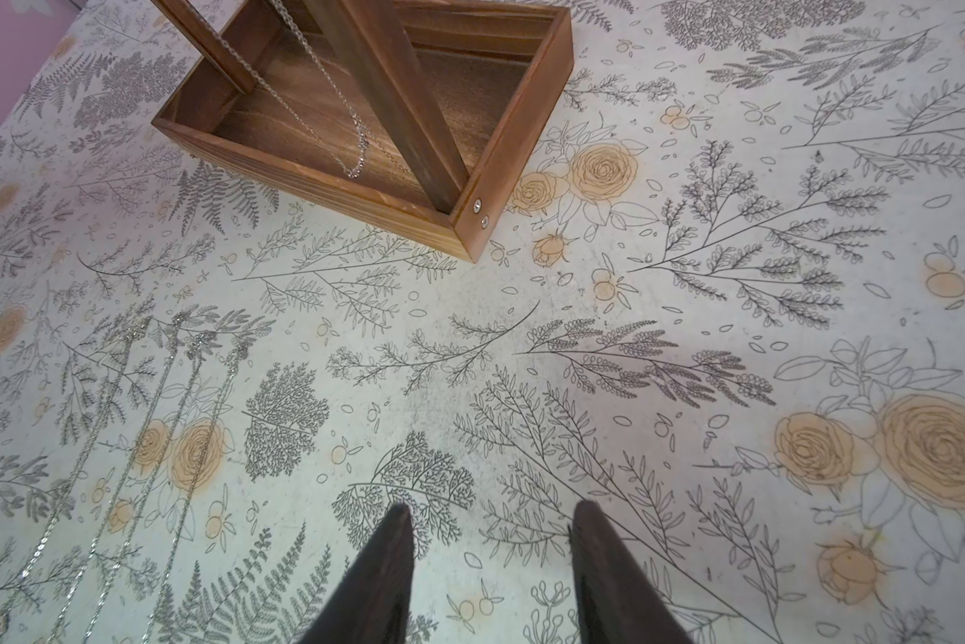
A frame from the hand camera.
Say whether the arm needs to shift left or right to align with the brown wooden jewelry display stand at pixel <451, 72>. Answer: I'm going with left.
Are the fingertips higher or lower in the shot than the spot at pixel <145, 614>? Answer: The fingertips are higher in the shot.
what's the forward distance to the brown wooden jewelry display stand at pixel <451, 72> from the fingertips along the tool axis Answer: Roughly 277 mm ahead of the tips.
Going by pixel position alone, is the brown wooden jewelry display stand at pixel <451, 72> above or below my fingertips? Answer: The brown wooden jewelry display stand at pixel <451, 72> appears above the fingertips in the picture.
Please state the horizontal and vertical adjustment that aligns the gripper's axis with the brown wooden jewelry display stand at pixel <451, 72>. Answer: It's 31 mm left and 99 mm up in the gripper's frame.
